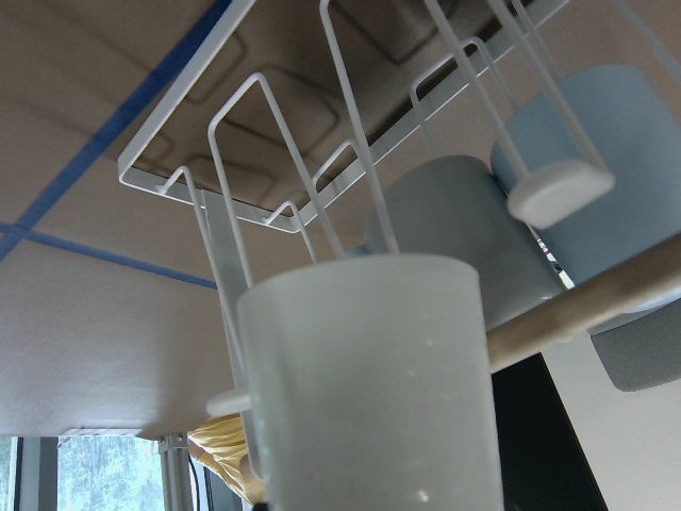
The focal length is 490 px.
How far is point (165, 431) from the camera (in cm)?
73.9
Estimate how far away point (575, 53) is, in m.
0.300
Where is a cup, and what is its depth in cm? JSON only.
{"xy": [365, 348], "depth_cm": 11.1}
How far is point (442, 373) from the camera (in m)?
0.115
